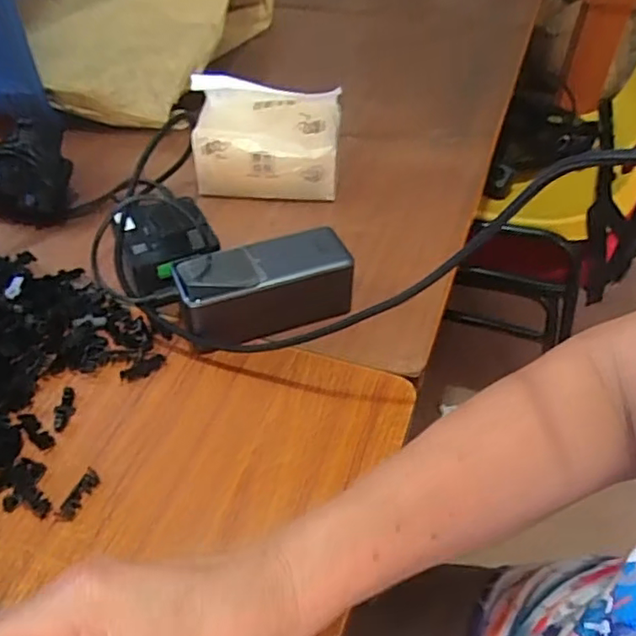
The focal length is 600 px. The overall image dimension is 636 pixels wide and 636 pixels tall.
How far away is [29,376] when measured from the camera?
0.421 metres

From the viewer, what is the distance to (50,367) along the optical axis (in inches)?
16.86

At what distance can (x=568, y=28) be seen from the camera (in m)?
2.153

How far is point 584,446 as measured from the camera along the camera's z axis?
293 millimetres

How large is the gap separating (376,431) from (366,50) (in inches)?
29.77

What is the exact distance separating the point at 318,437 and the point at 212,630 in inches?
7.66

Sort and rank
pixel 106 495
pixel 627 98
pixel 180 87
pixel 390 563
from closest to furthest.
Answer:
1. pixel 390 563
2. pixel 106 495
3. pixel 180 87
4. pixel 627 98

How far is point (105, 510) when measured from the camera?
351 mm

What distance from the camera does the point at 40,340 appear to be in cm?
44.6

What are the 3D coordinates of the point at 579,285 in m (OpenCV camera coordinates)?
(0.399, -0.041, 0.941)

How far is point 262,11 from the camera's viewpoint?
913 millimetres

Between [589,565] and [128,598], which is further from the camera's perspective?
[589,565]

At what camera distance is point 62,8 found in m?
0.903

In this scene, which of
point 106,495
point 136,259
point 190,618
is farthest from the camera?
point 136,259

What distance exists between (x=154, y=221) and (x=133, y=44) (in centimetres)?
31.0

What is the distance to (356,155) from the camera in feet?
2.119

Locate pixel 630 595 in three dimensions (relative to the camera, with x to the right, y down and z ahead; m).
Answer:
(0.126, 0.114, 0.235)

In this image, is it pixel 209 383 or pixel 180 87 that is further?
pixel 180 87

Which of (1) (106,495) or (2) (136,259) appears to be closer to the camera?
(1) (106,495)

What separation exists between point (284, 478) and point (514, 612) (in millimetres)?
184

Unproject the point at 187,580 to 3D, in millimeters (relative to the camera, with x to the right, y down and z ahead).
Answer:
(-51, 102, 217)

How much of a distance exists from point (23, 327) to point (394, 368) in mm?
279

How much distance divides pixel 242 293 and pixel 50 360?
15.4 centimetres
